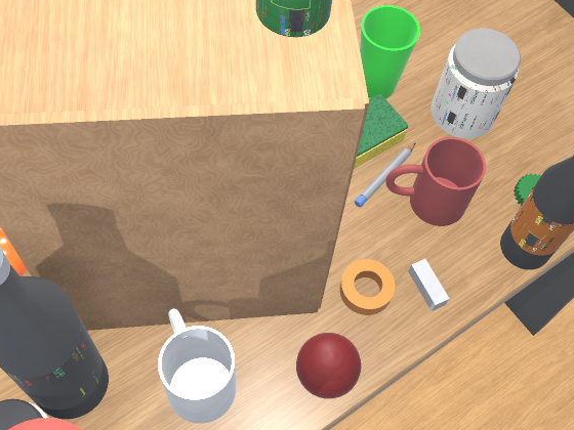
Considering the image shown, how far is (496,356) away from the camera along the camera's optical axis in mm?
1575

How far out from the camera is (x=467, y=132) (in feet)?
3.058

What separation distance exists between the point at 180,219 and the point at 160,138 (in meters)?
0.117

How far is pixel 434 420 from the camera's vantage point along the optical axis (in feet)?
4.942

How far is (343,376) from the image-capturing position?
73.9cm

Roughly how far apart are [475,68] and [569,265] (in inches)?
25.63

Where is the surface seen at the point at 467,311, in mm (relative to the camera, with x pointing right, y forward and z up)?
(203, 840, -109)

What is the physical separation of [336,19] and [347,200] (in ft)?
1.275

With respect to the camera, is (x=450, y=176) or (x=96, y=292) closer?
(x=96, y=292)

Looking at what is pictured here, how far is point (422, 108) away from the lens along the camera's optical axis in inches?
38.22

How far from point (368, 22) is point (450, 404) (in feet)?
2.965

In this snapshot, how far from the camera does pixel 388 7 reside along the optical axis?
0.905 meters

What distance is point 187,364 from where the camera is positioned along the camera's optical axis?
2.600 ft

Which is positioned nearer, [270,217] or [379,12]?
[270,217]

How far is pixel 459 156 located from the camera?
0.868m

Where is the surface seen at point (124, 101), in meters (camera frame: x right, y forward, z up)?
(-0.105, 0.491, 0.073)

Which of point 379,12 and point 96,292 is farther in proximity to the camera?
point 379,12
